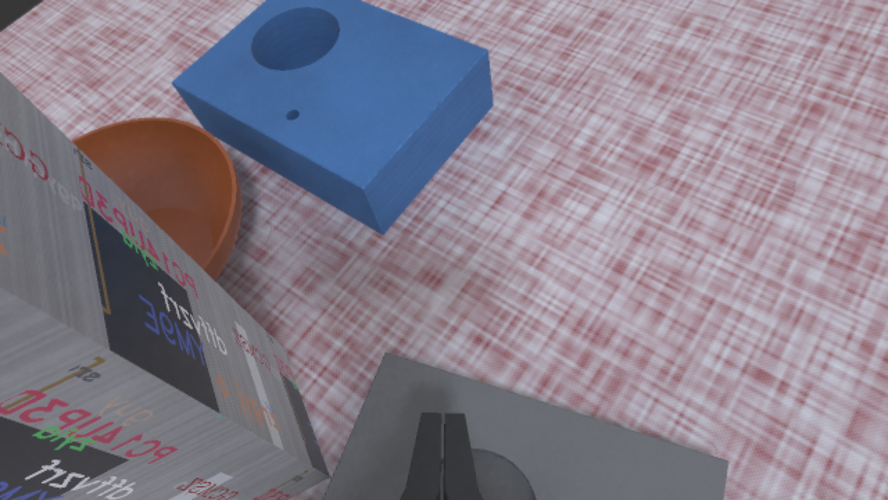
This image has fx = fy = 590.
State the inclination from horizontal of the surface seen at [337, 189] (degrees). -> 90
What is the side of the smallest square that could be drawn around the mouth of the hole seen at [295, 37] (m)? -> 0.038
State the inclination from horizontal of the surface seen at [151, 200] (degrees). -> 36
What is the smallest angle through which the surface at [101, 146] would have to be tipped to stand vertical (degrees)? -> 18
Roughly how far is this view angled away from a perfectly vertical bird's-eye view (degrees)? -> 31
